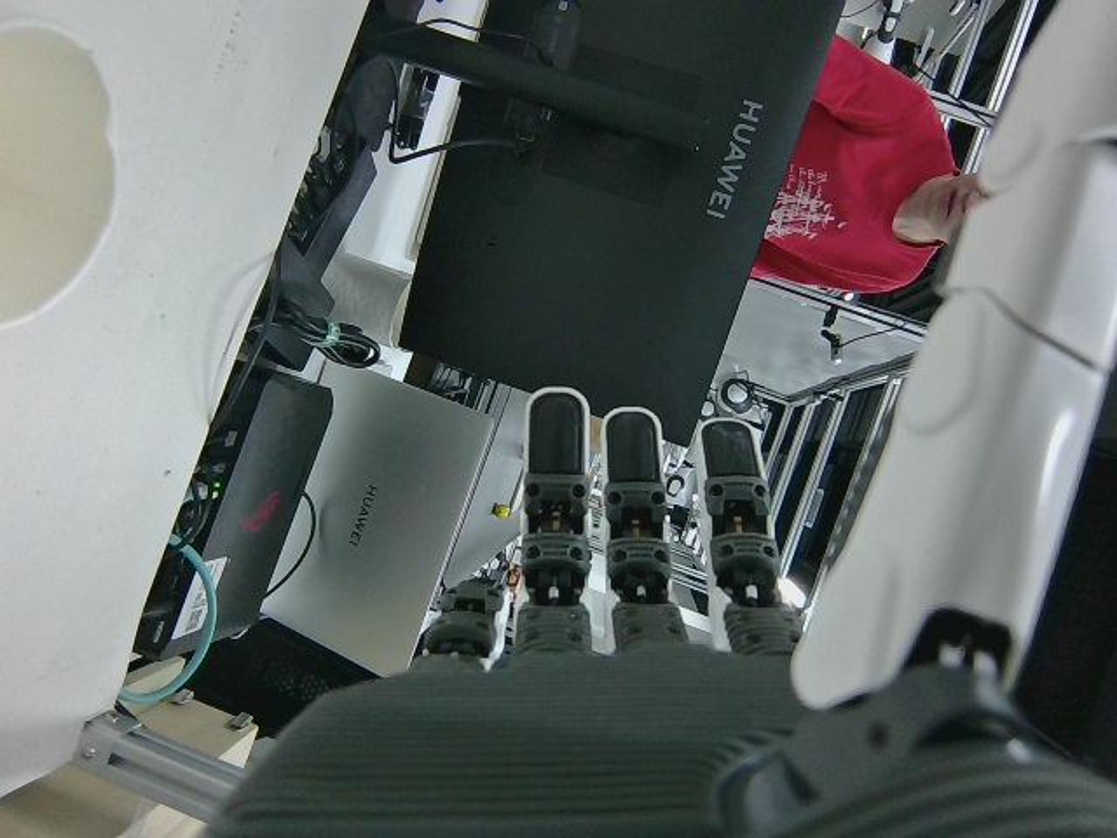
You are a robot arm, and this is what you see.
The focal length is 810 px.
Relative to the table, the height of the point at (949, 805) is three hundred thirty-one millimetres.
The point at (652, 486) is three hundred four millimetres above the table.
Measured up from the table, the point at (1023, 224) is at three hundred twenty-three millimetres.
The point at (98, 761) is twenty-one millimetres above the table.
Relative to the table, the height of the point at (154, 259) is zero millimetres.
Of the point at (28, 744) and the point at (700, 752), the point at (700, 752) is higher.
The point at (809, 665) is three hundred twenty-one millimetres above the table.
